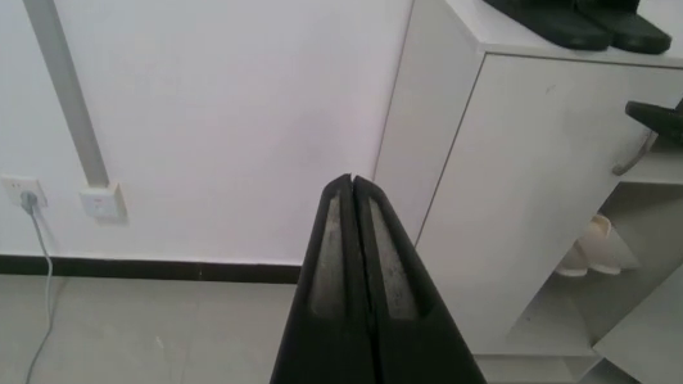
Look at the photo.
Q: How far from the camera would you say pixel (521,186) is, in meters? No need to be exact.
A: 0.46
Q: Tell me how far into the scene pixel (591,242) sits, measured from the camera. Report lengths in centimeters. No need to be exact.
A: 71
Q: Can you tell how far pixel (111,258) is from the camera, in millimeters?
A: 804
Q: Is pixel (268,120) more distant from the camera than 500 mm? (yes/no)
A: yes
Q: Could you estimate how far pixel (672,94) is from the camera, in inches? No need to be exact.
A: 16
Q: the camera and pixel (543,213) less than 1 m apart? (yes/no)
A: yes
